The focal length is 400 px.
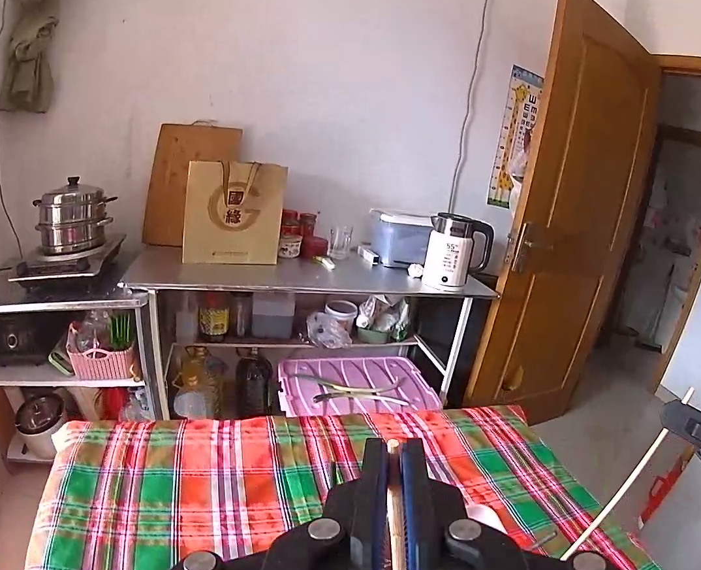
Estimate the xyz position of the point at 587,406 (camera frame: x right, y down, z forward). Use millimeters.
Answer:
(1431, 702, 2044)

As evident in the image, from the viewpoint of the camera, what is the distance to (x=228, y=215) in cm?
119.9

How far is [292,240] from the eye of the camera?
1.41 meters

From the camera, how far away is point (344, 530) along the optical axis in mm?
73

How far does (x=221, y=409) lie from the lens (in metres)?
1.52

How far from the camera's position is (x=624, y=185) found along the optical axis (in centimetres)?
144.3

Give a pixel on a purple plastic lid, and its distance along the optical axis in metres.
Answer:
(323, 372), 1.460 metres

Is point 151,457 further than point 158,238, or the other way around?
point 158,238

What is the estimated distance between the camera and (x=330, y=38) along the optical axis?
1.33 m

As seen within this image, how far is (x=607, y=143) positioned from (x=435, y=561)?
5.687 feet

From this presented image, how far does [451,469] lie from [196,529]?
36.7cm

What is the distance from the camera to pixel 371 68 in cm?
141.3

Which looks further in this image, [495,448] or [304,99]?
[304,99]

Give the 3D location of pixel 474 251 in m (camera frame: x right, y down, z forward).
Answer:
(0.408, -0.118, 1.293)

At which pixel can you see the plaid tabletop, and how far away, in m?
[173,497], 0.410 m

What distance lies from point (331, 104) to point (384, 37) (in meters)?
0.36

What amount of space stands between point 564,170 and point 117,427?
1503 millimetres

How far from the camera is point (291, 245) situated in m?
1.40

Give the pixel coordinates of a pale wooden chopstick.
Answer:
(396, 542)
